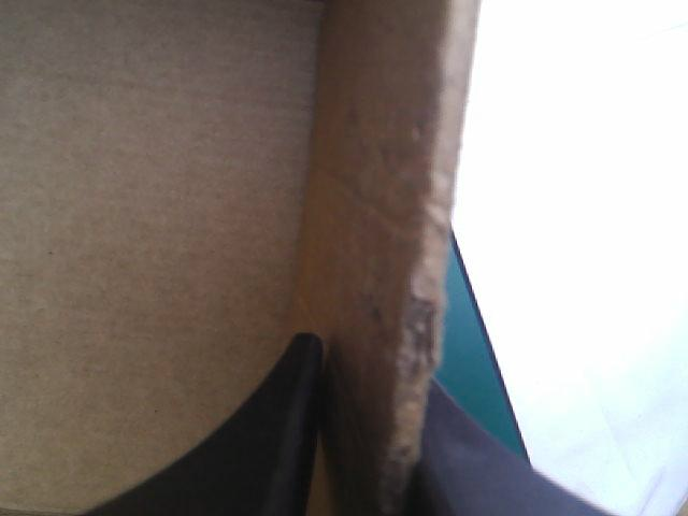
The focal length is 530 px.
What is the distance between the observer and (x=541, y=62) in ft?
0.777

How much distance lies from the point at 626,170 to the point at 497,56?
0.272 ft

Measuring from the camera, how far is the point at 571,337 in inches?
10.06

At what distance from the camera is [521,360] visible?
25.1cm

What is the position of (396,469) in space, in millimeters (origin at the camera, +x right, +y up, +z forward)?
(8, -34, 77)

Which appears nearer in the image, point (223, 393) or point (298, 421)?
point (298, 421)

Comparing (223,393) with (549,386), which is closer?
(223,393)

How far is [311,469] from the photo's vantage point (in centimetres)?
10.7

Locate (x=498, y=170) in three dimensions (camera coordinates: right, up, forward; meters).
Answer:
(0.070, 0.028, 0.239)

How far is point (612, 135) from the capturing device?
247mm

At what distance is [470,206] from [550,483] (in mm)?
178

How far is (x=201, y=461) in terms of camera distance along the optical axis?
0.070 meters

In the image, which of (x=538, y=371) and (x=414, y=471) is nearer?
(x=414, y=471)

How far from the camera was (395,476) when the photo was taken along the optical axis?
0.252 feet

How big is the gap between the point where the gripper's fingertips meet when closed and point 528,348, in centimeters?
15.7

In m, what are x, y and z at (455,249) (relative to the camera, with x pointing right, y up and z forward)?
(0.050, -0.008, 0.236)

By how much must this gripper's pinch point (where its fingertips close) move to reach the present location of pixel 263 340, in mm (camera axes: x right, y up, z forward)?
(-28, -4, 57)

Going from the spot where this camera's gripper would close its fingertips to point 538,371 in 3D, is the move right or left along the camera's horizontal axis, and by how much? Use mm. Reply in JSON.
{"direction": "right", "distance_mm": 91}

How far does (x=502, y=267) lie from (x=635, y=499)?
148mm

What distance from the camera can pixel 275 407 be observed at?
86mm

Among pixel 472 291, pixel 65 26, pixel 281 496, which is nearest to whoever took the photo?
pixel 281 496

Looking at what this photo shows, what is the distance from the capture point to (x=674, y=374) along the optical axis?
0.270 meters

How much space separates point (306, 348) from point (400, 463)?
0.036m

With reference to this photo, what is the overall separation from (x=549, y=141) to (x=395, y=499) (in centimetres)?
20.2

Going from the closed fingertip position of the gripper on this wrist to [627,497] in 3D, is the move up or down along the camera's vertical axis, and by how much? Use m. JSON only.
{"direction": "down", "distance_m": 0.103}

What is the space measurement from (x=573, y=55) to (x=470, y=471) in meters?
0.220

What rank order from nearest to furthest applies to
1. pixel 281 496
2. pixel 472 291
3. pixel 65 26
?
pixel 281 496, pixel 65 26, pixel 472 291
